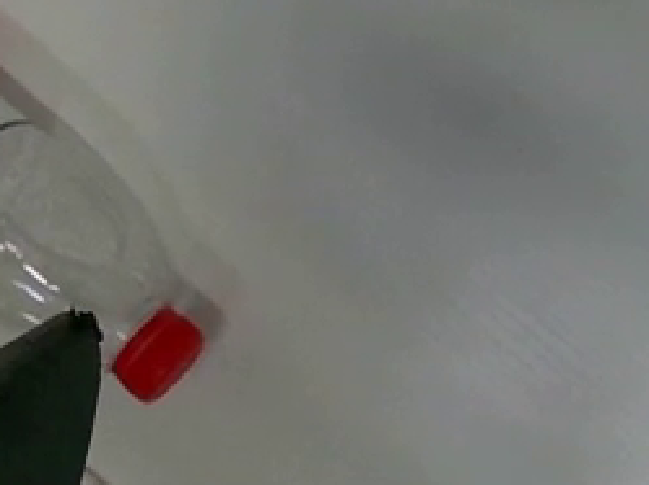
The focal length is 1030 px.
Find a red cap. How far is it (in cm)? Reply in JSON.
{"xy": [164, 346], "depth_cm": 35.0}
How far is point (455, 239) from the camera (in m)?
0.352
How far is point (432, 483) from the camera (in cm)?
37.2
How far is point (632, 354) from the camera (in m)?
0.341
